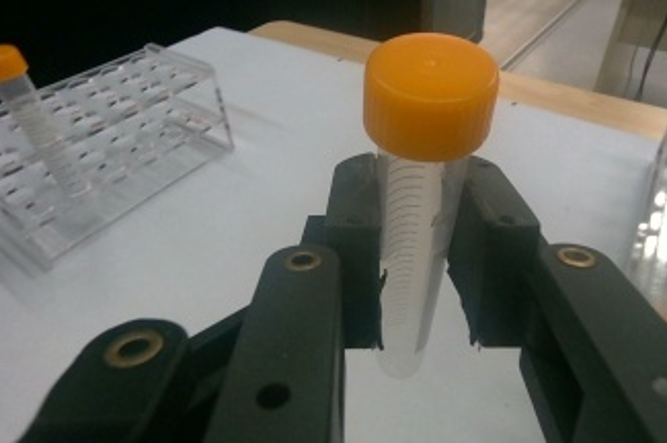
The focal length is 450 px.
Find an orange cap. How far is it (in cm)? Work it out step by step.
Location: (432, 76)
Opposite edges: (366, 97), (495, 97)
Size in pixels = 495 − 366 = 129 px
True size ≈ 1.7 cm
Depth = focal length × true size / size in pixels = 450 × 1.7 / 129 = 5.9 cm
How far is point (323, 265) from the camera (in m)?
0.071
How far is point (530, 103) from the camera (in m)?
0.446
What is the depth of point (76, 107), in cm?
28.5
